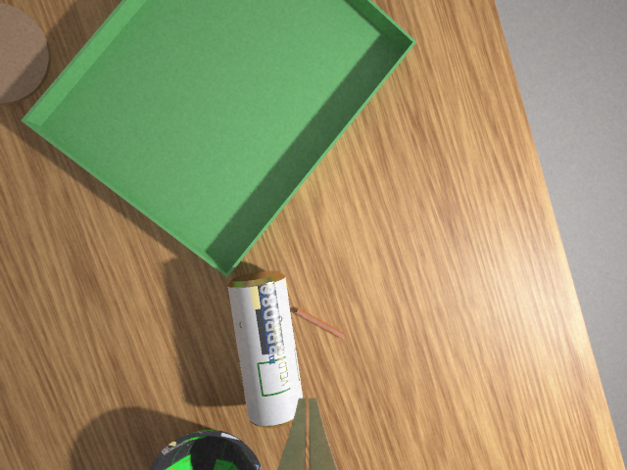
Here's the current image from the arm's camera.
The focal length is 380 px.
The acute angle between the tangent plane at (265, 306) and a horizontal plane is 13 degrees.
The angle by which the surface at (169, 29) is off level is 0 degrees.
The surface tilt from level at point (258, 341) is 11 degrees.
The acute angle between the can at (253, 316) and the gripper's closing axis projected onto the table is 82 degrees.
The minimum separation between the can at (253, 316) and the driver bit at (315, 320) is 1.2 centimetres.
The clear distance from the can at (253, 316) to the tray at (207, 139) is 0.4 centimetres.
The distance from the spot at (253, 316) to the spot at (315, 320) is 7.8 centimetres.
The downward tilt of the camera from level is 83 degrees.
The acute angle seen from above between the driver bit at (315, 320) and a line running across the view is 30 degrees.
